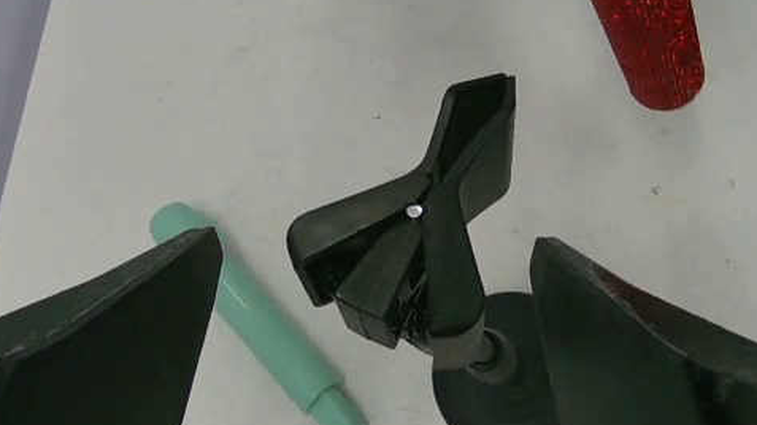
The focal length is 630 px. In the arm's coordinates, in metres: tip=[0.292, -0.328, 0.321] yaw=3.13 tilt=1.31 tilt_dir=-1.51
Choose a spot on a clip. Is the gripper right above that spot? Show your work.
Clip: pixel (418, 211)
Spot straight below the gripper: (371, 248)
Error right in the image ≈ 0.011 m
Error up in the image ≈ 0.009 m
Image right, in the arm's axes = (cos(yaw), sin(yaw)) = (cos(3.13), sin(3.13)) = (-1.000, 0.012)
Image up, in the arm's axes = (-sin(yaw), cos(yaw)) = (-0.012, -1.000)
Move = error right × image right + error up × image up = 0.011 × (-1.000, 0.012) + 0.009 × (-0.012, -1.000) = (-0.011, -0.009) m
Target = tip + move = (0.292, -0.328) + (-0.011, -0.009) = (0.281, -0.337) m
Length of the move = √((-0.011)² + (-0.009)²) = 0.014 m
Lined up (within 0.02 m)? 0.014 < 0.02, so yes
